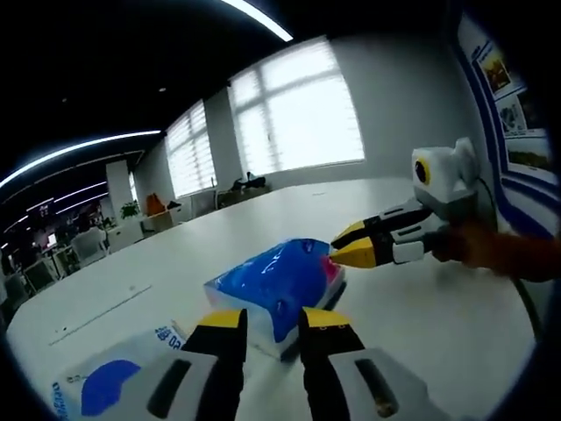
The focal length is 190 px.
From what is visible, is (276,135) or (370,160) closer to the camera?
(370,160)

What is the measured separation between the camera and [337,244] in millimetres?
208

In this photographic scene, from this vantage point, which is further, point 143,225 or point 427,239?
point 143,225

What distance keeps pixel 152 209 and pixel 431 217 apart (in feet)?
12.037

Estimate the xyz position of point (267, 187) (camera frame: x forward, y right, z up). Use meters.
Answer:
(2.826, -0.154, 0.545)

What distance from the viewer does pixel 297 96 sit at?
2.143m

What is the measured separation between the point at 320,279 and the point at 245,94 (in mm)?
3325

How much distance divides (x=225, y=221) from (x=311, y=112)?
2.118 meters

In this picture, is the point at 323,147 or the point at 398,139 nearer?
the point at 398,139

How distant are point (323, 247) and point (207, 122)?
388.1cm

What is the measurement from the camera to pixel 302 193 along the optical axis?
3.771 ft

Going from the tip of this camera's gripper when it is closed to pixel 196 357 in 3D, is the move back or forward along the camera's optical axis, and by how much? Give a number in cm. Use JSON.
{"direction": "back", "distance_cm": 7.2}

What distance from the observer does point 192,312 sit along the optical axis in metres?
0.207

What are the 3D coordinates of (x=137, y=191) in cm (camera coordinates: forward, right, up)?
(534.2, -517.2, 114.6)

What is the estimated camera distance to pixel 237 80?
2.571m

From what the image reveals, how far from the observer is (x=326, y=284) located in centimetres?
17.9

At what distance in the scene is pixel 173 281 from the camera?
300 mm

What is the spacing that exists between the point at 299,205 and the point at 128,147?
5672 mm

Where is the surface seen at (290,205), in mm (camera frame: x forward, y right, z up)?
(812, 56, 75)

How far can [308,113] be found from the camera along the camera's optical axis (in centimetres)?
216.0

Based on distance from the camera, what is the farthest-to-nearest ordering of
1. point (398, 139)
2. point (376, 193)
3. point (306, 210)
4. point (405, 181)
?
point (398, 139)
point (405, 181)
point (376, 193)
point (306, 210)

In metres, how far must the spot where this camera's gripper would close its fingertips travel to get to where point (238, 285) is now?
0.039

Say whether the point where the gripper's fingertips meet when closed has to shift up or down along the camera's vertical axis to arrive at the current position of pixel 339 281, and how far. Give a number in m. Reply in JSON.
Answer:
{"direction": "down", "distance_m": 0.021}

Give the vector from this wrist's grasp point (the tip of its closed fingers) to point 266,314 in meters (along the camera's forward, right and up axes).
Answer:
(0.004, -0.006, -0.018)

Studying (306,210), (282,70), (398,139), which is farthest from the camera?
(282,70)

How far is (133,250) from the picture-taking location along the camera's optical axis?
577 millimetres

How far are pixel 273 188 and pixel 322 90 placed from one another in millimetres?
1608
